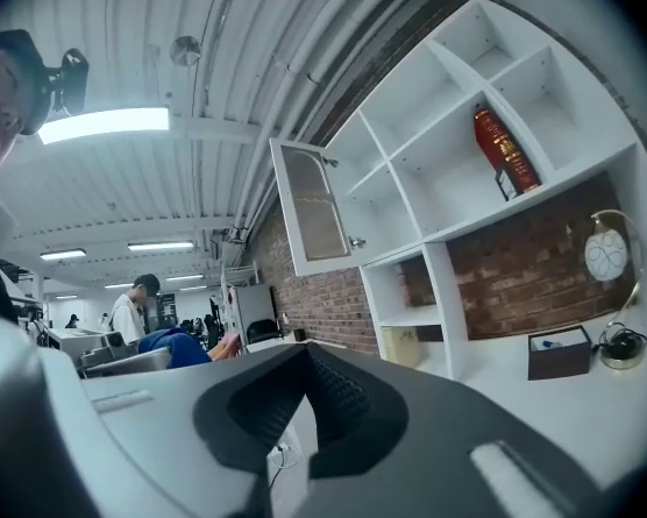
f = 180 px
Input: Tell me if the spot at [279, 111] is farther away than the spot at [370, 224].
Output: yes
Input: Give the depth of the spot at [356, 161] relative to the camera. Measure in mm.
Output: approx. 964 millimeters
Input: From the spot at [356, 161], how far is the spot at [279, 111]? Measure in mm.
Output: approx. 817 millimeters
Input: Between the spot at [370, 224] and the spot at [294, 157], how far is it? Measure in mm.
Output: approx. 481 millimeters
